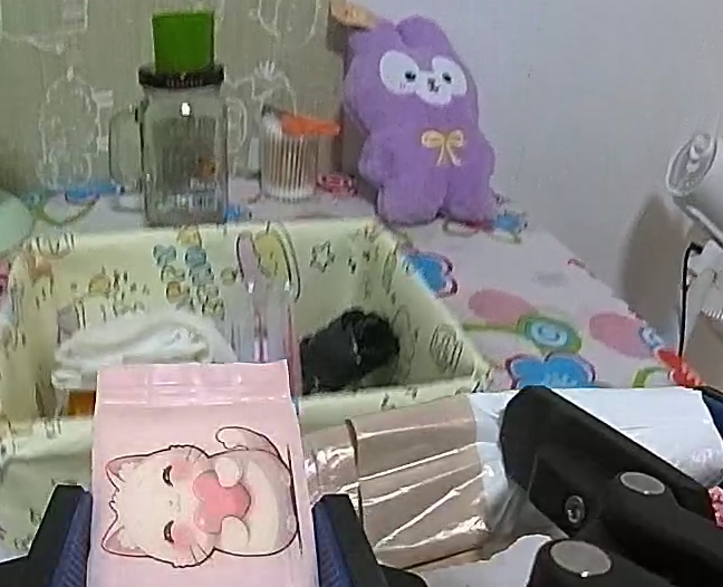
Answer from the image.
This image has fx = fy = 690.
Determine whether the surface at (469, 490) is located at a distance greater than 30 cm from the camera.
No
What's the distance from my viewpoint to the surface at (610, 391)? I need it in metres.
0.142
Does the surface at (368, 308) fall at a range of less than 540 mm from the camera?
Yes
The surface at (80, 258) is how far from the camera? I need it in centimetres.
33.4
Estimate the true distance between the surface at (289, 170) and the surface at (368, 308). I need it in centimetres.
31.6
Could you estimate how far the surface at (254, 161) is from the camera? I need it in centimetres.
71.4
